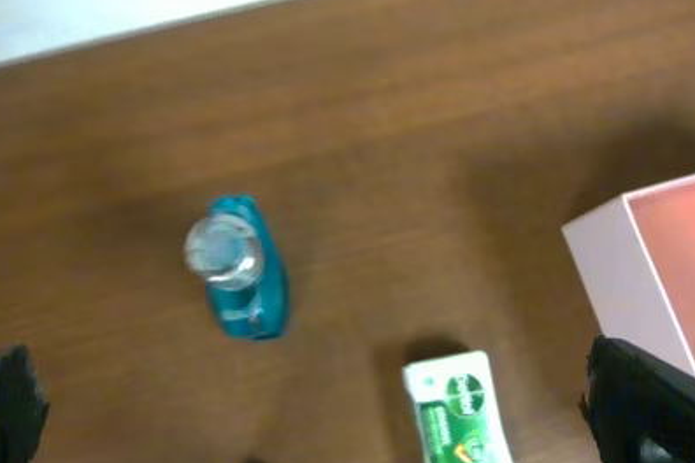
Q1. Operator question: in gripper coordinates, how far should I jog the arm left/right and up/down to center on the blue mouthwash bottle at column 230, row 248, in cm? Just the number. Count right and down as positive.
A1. [-4.0, 7.4]

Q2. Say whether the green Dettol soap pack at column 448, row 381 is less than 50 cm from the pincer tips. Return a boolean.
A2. True

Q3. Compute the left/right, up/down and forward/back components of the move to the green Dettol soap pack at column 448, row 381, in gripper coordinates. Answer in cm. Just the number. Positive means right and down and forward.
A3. [8.5, 21.8, 20.6]

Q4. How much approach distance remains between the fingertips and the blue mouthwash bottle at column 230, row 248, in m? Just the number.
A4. 0.148

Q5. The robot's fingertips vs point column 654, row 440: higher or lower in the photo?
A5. Higher

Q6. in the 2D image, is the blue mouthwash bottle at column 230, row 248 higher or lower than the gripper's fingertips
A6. Higher

